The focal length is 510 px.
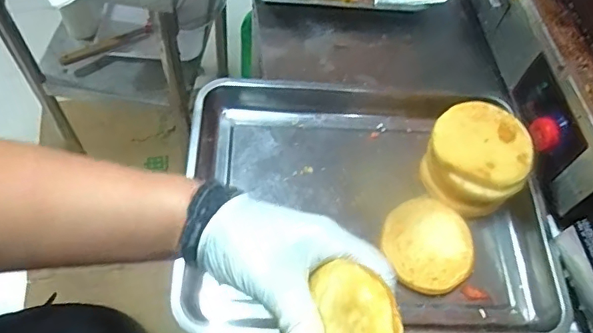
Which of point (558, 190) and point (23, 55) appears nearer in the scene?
point (558, 190)

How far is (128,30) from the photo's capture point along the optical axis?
124.9 cm

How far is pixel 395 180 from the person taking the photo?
688mm

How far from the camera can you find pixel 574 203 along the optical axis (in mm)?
610

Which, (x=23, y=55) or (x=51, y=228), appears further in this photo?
(x=23, y=55)

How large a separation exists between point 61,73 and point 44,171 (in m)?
1.000

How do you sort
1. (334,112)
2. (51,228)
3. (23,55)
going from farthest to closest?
1. (23,55)
2. (334,112)
3. (51,228)

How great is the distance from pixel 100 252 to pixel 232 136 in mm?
376

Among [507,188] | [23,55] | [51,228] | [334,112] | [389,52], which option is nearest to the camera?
[51,228]

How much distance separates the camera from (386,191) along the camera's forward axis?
2.232ft

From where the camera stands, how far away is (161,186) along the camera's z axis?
1.062 feet

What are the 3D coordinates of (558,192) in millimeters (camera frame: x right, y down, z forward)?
(329, 32, 640)

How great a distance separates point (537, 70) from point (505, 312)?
321 millimetres

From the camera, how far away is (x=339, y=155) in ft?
2.301

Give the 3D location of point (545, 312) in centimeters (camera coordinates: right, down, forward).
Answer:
(29.0, 17.0, 59.2)

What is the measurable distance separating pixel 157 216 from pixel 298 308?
4.10 inches

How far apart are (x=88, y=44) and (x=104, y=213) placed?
3.454 feet

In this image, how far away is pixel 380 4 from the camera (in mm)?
815

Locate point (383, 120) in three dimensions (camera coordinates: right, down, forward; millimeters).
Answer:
(124, -65, 726)

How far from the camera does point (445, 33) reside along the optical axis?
81.5 cm

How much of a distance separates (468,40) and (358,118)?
0.250m

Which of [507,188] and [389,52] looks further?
[389,52]

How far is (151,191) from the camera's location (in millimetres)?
321
